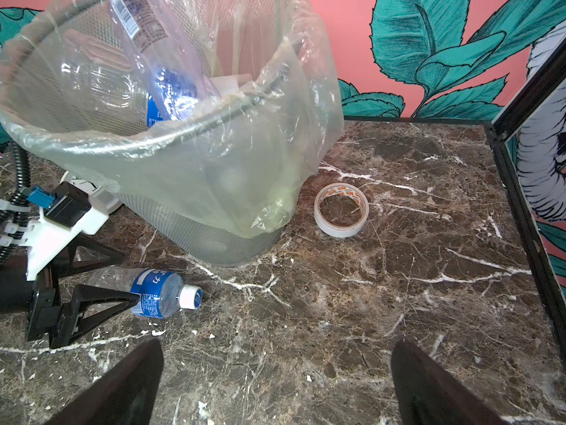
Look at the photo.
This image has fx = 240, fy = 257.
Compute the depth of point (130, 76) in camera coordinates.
30.0 cm
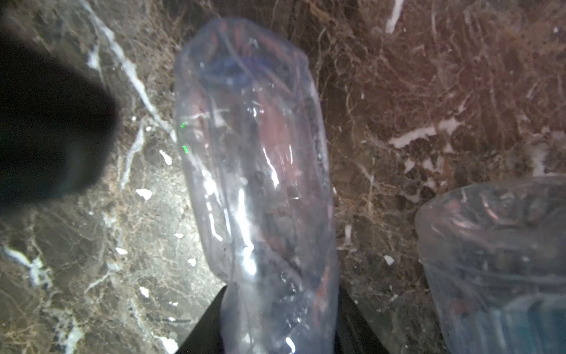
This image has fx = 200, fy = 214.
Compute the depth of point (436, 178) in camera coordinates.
11.2 cm
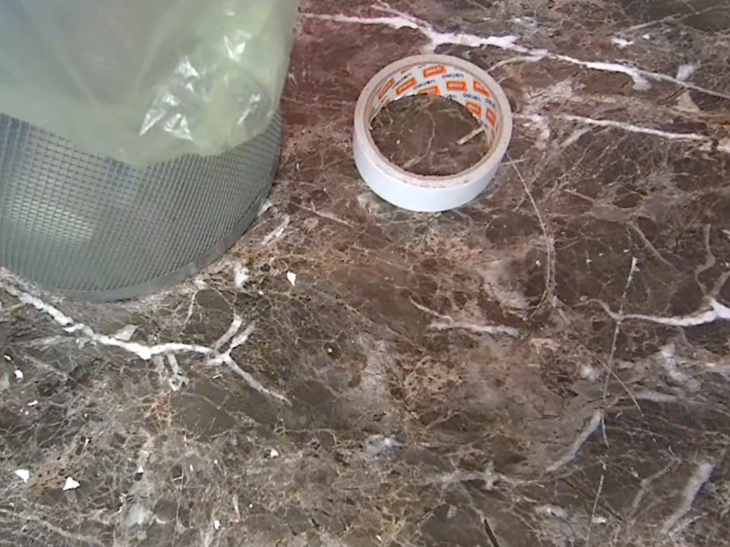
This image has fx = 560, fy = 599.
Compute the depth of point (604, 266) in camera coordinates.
34.7 cm
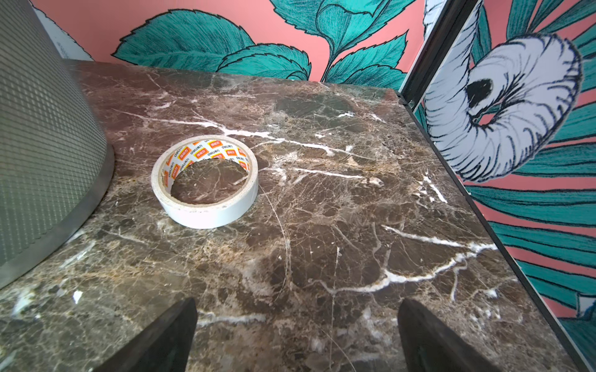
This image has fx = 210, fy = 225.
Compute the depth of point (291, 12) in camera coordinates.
33.3 cm
